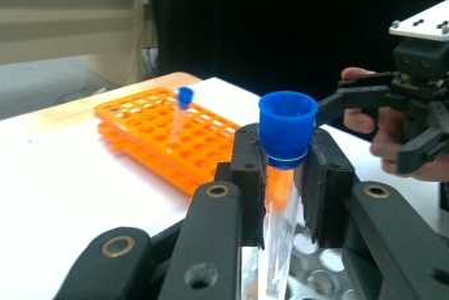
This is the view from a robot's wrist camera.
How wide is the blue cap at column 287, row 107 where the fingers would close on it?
0.7 inches
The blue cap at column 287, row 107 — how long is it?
1.0 inches
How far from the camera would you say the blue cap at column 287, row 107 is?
3.7 inches
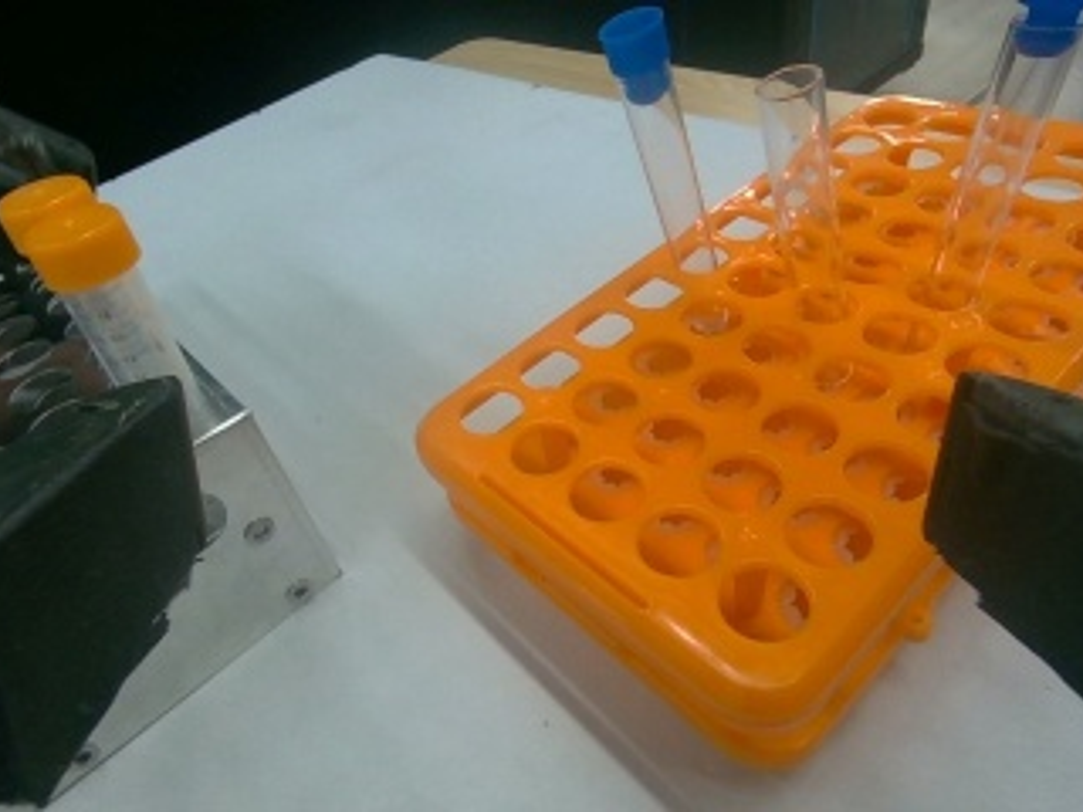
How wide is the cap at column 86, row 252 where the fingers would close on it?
0.8 inches
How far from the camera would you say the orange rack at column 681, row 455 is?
7.4 inches
